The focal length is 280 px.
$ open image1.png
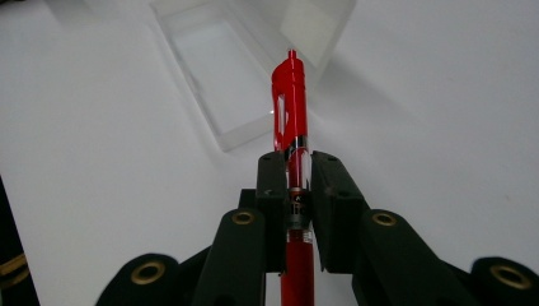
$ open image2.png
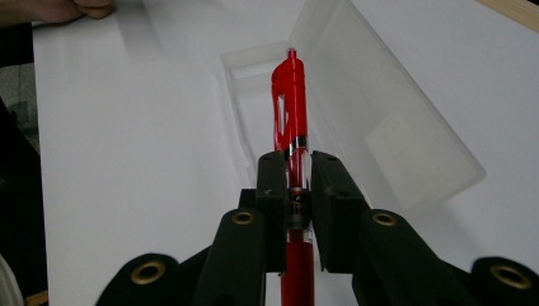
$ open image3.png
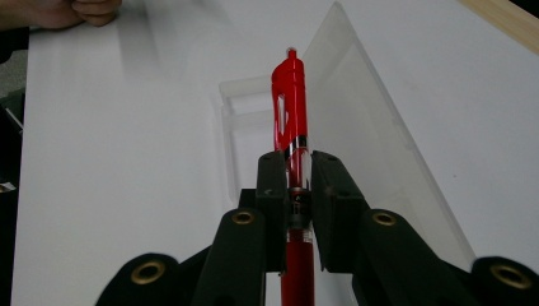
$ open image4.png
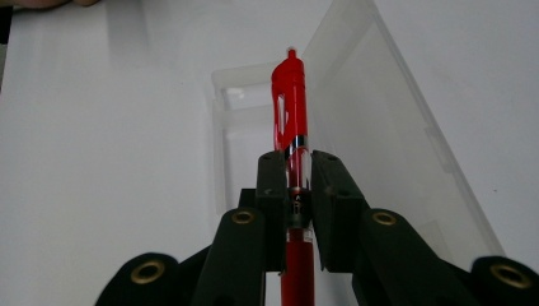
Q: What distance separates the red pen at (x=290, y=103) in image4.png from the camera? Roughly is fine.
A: about 4 in
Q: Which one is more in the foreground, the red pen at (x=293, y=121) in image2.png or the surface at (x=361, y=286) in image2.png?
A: the surface at (x=361, y=286) in image2.png
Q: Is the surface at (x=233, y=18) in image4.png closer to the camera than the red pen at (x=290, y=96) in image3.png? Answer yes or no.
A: no
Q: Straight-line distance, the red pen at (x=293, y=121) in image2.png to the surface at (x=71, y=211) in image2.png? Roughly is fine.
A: about 8 in
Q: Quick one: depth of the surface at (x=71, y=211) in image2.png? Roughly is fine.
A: about 9 in
